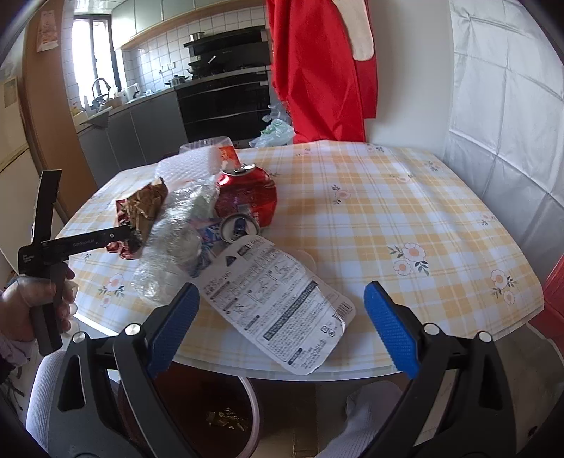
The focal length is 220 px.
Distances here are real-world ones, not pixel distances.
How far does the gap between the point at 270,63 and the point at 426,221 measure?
2.292 meters

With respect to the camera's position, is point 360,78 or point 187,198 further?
point 360,78

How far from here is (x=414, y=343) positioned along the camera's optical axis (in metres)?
0.060

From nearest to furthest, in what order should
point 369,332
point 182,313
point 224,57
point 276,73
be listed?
point 182,313
point 369,332
point 276,73
point 224,57

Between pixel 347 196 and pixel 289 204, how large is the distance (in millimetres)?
111

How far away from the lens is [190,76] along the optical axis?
193.6 cm

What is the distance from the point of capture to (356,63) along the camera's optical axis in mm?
415

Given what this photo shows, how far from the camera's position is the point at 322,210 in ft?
1.213

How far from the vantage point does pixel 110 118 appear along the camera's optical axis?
3.780 feet

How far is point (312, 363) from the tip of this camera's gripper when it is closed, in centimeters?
9.9

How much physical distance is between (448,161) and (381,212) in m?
0.500

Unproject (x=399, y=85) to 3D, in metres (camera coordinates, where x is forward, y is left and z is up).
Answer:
(0.466, -0.339, 0.408)

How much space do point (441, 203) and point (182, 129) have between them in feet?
7.331

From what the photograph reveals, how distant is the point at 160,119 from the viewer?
5.827 feet

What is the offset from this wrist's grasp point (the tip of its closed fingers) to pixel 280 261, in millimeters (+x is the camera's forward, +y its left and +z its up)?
(127, 3, -6)

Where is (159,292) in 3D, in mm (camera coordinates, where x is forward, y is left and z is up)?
(216, 143, -79)

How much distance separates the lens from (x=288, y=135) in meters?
1.179

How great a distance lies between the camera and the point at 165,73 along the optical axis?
6.176 feet

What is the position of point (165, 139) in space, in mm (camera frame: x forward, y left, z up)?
(1935, 1245, 913)

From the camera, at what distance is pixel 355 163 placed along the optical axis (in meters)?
0.501

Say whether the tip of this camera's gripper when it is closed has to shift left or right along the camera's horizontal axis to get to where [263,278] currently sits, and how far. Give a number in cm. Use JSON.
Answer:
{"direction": "left", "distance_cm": 2.3}

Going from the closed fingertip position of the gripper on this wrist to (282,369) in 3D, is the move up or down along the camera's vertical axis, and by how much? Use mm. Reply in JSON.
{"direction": "down", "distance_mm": 107}

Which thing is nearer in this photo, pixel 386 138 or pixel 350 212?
pixel 350 212

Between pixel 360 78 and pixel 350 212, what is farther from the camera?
pixel 360 78

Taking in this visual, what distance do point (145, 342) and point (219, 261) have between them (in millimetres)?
191

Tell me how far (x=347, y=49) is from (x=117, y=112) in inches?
70.39

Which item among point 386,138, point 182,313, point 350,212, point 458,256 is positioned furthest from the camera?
point 386,138
